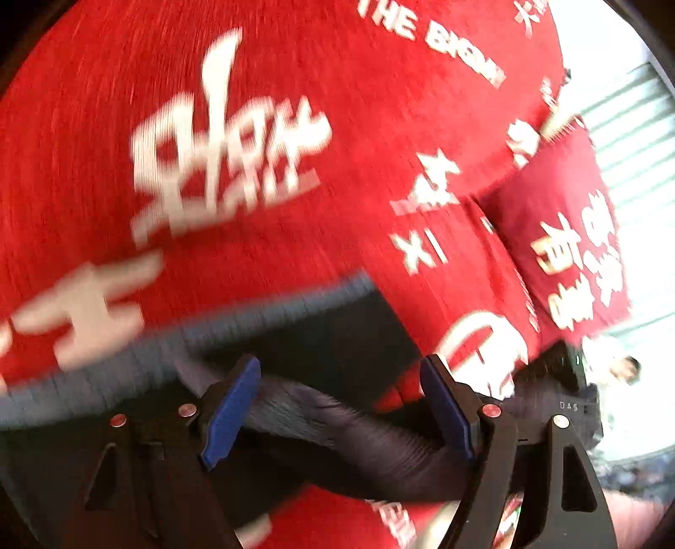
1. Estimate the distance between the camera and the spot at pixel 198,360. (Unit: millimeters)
192 millimeters
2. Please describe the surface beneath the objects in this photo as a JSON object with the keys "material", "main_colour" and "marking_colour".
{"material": "fabric", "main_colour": "red", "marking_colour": "white"}
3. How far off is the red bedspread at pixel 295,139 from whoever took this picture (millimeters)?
210 millimeters
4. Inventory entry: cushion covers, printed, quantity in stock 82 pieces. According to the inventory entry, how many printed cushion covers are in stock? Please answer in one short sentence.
There are 82 pieces in stock.
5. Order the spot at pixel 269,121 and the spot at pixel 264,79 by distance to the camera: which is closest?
the spot at pixel 264,79
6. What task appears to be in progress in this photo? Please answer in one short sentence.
The gripper appears to be handling or folding a dark piece of cloth.
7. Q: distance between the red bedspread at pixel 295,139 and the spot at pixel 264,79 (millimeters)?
72 millimeters
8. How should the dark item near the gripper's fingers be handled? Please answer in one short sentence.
It should be grasped gently by an edge and moved slowly, as it appears to be soft cloth that could bunch up.
